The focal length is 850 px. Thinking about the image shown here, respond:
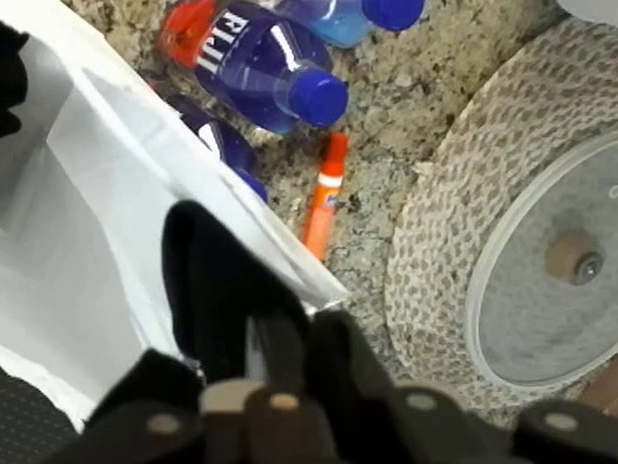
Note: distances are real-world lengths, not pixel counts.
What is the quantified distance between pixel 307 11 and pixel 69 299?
0.232m

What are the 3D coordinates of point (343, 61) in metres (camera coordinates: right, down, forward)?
(0.020, -0.111, 0.580)

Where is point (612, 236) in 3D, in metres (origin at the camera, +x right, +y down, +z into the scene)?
(0.251, 0.006, 0.779)

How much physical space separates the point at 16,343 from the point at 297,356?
20.7 centimetres

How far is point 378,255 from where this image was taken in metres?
0.670

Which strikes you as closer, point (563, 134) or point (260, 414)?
point (260, 414)

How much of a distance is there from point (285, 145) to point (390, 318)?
0.193 metres

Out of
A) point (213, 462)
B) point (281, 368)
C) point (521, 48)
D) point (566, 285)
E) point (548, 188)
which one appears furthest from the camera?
point (566, 285)

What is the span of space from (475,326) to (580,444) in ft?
1.999

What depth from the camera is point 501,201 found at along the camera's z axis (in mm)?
706

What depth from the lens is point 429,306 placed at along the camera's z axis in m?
0.720

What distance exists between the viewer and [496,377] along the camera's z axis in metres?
0.770

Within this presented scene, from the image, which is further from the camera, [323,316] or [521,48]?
[521,48]

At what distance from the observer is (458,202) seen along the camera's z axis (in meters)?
0.685

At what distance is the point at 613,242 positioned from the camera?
785mm

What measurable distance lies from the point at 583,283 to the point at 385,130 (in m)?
0.263

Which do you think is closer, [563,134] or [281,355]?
[281,355]

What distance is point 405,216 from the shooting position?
0.664 m

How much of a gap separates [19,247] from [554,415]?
1.461 feet

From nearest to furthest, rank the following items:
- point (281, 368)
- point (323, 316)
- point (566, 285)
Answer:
point (281, 368), point (323, 316), point (566, 285)

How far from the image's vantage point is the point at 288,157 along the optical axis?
1.934 feet

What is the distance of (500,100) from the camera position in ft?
2.168

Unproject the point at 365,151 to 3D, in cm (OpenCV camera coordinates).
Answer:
(3.7, -5.6, 62.1)
